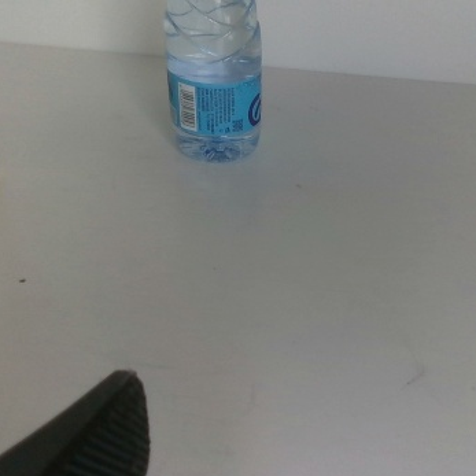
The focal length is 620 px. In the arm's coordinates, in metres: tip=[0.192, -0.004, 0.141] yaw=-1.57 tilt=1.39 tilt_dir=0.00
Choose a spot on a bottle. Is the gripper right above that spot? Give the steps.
Bottle: at (211, 26)
Spot straight below the gripper: below the image
Error right in the image ≈ -0.065 m
Error up in the image ≈ 0.334 m
Image right, in the arm's axes = (cos(yaw), sin(yaw)) = (cos(-1.57), sin(-1.57)) = (0.001, -1.000)
Image up, in the arm's axes = (-sin(yaw), cos(yaw)) = (1.000, 0.001)
Move = error right × image right + error up × image up = -0.065 × (0.001, -1.000) + 0.334 × (1.000, 0.001) = (0.334, 0.065) m
Target = tip + move = (0.192, -0.004) + (0.334, 0.065) = (0.526, 0.061) m
Length of the move = √(0.334² + 0.065²) = 0.340 m
Lined up (within 0.02 m)? 0.340 ≥ 0.02, so no
